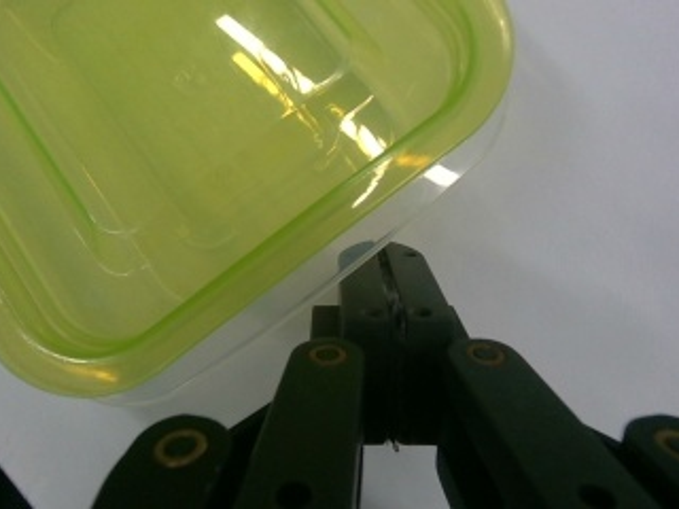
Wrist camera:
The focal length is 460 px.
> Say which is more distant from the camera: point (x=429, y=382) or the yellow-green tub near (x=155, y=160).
the yellow-green tub near (x=155, y=160)
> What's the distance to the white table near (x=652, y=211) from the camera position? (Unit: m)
0.131 m
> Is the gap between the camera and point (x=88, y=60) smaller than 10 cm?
no
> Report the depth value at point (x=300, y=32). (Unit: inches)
5.5 in
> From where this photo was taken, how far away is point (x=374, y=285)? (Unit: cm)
9.0 cm
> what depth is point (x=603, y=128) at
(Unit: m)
0.134 m
